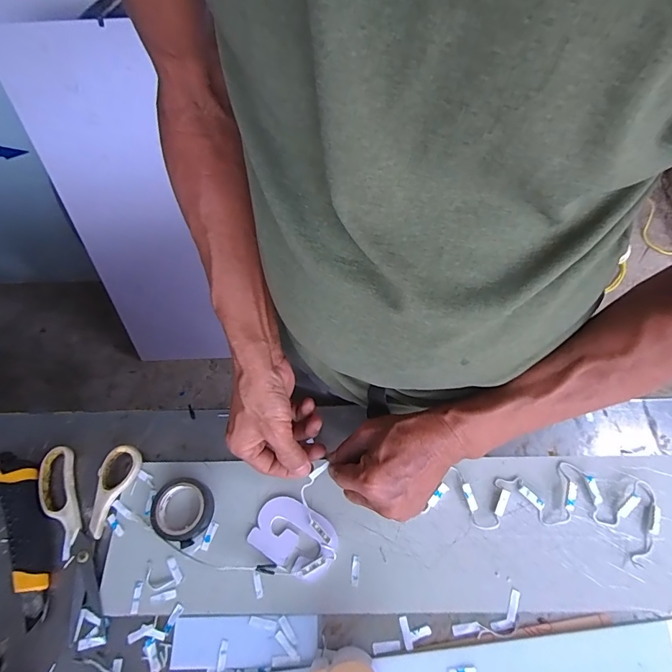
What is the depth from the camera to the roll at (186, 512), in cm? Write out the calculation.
Opposite edges: (182, 479), (182, 546)
Actual size across the line of sight: about 6.9 cm
Size in the image = 546 - 479 = 67 px
Focal length: about 400 px
Depth = focal length * actual size / size in the image = 400 * 6.9 / 67 = 41.2 cm
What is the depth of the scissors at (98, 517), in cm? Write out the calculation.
Opposite edges: (132, 446), (63, 567)
Actual size across the line of sight: about 14.1 cm
Size in the image = sqrt((132 - 63)^2 + (567 - 446)^2) = 139 px
Depth = focal length * actual size / size in the image = 400 * 14.1 / 139 = 40.6 cm
